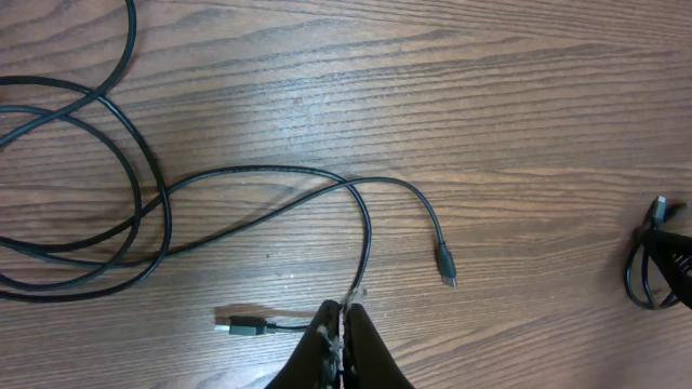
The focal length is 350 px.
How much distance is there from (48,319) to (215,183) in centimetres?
15.3

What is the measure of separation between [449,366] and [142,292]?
0.968ft

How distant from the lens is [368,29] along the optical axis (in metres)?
0.275

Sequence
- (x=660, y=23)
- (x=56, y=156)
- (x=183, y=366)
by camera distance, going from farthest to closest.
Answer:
(x=660, y=23) → (x=183, y=366) → (x=56, y=156)

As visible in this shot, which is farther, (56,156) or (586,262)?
(586,262)

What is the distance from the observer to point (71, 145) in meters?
0.235

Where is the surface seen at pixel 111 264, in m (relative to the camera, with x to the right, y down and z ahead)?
(-0.168, 0.049, 0.249)

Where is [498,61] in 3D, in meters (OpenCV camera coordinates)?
(0.135, -0.119, 0.311)

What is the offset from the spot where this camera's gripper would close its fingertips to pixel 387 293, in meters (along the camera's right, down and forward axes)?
(0.038, 0.057, 0.227)

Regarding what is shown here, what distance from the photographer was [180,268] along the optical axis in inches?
10.58

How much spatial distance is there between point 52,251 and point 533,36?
16.68 inches

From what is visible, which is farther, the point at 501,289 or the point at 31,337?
the point at 501,289

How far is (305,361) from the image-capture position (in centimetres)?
6.2

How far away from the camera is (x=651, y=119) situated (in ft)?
1.221

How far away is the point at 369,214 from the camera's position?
0.303 metres

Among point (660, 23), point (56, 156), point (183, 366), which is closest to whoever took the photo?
point (56, 156)

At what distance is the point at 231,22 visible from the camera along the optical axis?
0.814ft

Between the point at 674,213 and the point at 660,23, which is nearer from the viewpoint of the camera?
the point at 660,23

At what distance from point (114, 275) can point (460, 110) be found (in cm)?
30.7

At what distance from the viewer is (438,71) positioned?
297mm

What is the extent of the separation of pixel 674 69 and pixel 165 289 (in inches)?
21.10

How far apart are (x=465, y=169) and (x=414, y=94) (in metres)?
0.084

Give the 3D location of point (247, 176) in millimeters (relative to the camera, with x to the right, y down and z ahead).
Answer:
(-77, -14, 270)

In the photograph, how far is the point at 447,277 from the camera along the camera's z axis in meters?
0.326

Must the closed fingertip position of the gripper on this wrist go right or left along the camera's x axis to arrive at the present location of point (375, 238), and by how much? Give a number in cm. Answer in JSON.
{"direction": "right", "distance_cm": 2.6}

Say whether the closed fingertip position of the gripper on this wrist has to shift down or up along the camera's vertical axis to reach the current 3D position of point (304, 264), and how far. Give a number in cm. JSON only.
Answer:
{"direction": "down", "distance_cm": 2.4}

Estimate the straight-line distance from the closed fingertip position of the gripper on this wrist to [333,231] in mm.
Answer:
203
